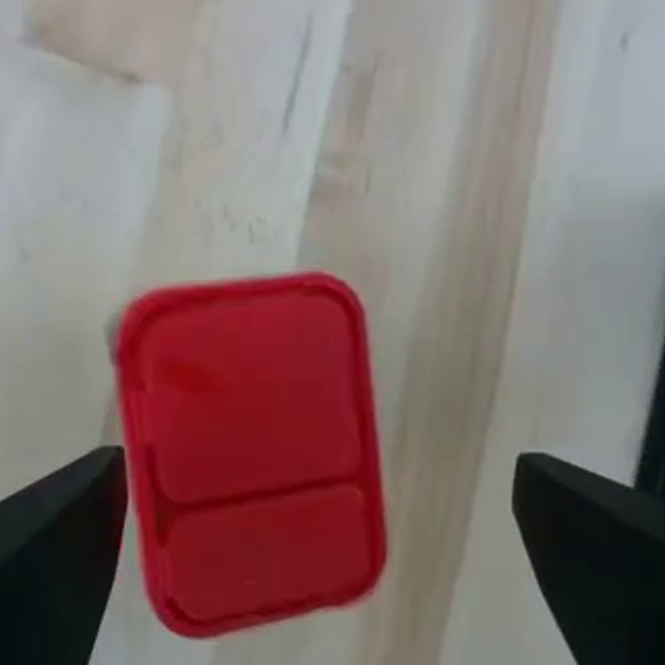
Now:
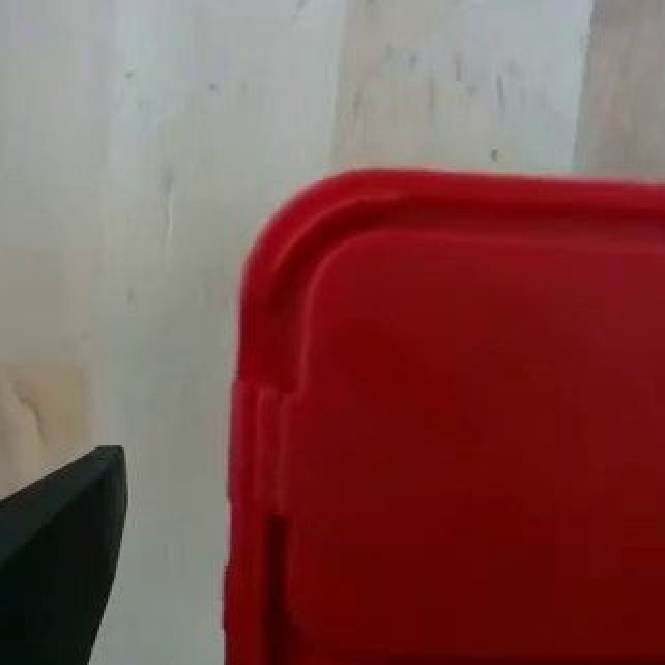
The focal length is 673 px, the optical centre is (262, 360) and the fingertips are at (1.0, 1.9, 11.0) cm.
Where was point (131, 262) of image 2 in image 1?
out of view
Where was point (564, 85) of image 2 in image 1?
[290, 233]
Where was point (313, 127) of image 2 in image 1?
[128, 232]
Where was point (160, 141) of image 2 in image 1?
[24, 229]
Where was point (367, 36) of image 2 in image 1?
[170, 187]
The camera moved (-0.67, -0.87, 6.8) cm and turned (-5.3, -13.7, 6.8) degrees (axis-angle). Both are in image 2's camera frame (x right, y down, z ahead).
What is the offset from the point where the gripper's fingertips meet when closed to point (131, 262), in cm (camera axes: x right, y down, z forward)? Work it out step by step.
Same point in image 1: out of view, so can't triangulate
Estimated depth ≈ 12.9 cm
Right of the camera = (x - centre x) × depth / focal length = (131 - 262) × 12.9 / 673 = -2.5 cm
Down from the camera = (y - centre y) × depth / focal length = (262 - 360) × 12.9 / 673 = -1.9 cm
From the fingertips = (right, down, depth) - fingertips = (-2.5, -1.9, 12.9) - (1.0, 1.9, 11.0) = (-3.5, -3.8, 1.9) cm
Would the fingertips close on that exact spot? no
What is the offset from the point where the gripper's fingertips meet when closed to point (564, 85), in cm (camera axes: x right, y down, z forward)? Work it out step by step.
Same point in image 1: (290, 233)
Lens distortion: small
Without the rotation = (290, 233) rotated by (5.3, 13.7, -6.8) degrees = (438, 148)
Disparity in x = 438 - 564 = -126 px
Pixels from centre = 438 - 262 = 176 px
Depth = (focal length × move right - pixels from centre × move ahead) / disparity = (673 × (-0.67) - 176 × 6.8) / (-126) = (-450.91 - 1196.8) / (-126) = -1647.71 / (-126) = 13.1 cm
Right of the camera = (x - centre x) × depth / focal length = (564 - 262) × 13.1 / 673 = 5.9 cm
Down from the camera = (y - centre y) × depth / focal length = (85 - 360) × 13.1 / 673 = -5.4 cm
From the fingertips = (right, down, depth) - fingertips = (5.9, -5.4, 13.1) - (1.0, 1.9, 11.0) = (4.9, -7.3, 2.1) cm
Would the fingertips close on that exact spot? no
